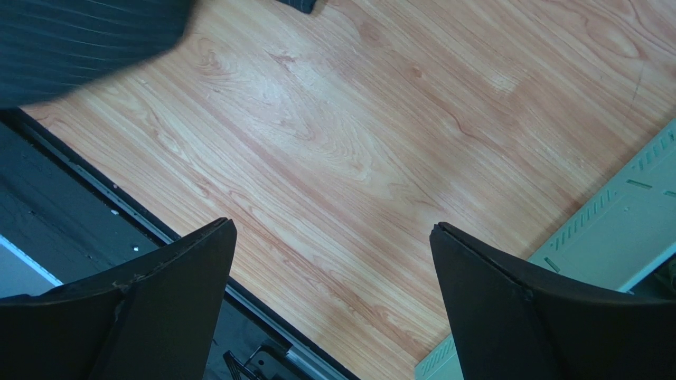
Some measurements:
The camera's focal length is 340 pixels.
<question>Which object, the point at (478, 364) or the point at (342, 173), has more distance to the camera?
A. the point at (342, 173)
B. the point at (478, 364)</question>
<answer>A. the point at (342, 173)</answer>
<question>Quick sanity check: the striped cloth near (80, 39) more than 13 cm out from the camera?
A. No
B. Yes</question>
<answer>B. Yes</answer>
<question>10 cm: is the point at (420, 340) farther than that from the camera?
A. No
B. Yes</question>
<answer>B. Yes</answer>
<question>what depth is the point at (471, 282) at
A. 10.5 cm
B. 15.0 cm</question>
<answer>A. 10.5 cm</answer>
